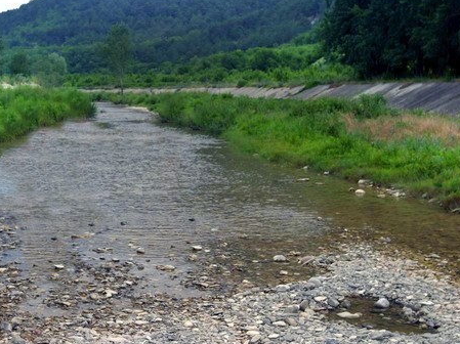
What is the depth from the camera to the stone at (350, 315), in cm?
864.8
